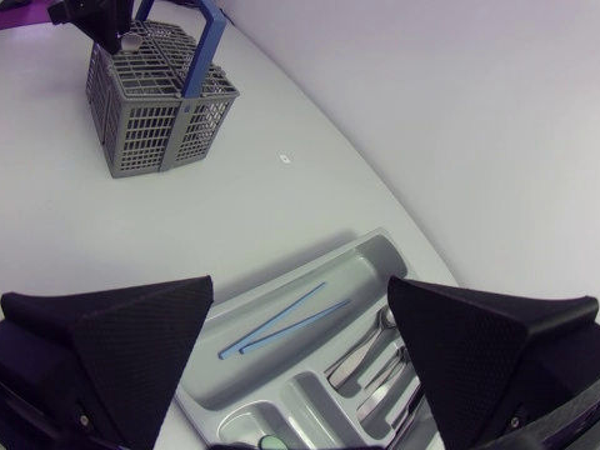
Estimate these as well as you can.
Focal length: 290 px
Q1. From the camera, how far is the spot at (208, 95)? I need it in millimeters. Just the number.
A1. 280

Q2. Compute the depth of the spot at (460, 68) in camera coordinates. I need it in millimeters. Just the number.
A2. 475

Q3. The spot at (228, 426) and the spot at (208, 95): distance? I need it in millimeters. Just the number.
A3. 337

Q4. What is the true 3D distance from the spot at (300, 348) to the spot at (530, 206)? I need it in millimeters. Just the number.
A4. 549

